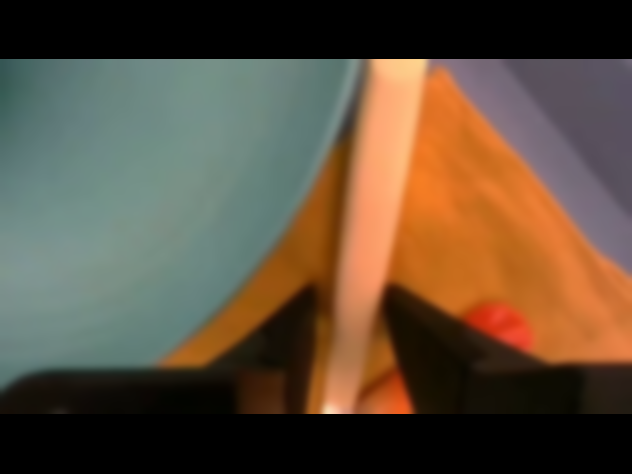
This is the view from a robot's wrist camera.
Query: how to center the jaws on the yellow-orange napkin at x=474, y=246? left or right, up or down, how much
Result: Right 41 millimeters / up 18 millimeters.
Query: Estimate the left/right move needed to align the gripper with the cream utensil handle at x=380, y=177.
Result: Right 8 millimeters.
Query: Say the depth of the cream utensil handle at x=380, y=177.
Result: 91 millimeters.
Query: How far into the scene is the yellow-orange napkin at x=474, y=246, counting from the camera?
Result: 104 millimeters.
